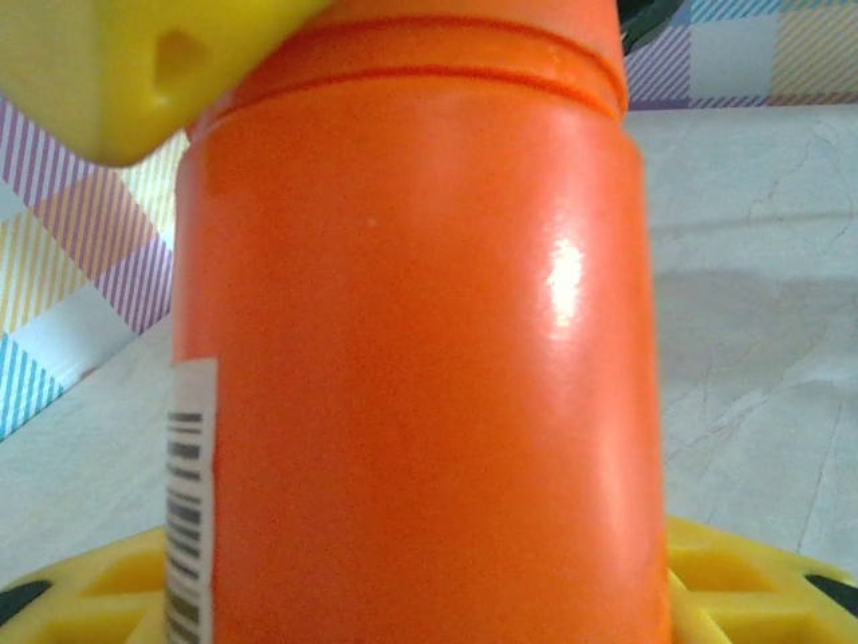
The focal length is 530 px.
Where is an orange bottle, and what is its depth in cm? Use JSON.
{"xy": [416, 376], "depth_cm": 4.5}
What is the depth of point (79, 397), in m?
0.528
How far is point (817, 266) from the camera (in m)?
0.375
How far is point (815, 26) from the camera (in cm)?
55.1
